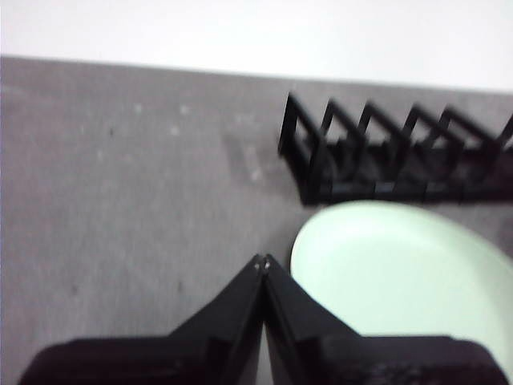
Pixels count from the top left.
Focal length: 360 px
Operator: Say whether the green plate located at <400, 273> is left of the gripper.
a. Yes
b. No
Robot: b
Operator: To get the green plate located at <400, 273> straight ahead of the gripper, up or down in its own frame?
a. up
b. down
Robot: b
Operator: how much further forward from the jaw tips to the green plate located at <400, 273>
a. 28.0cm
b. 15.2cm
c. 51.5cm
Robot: b
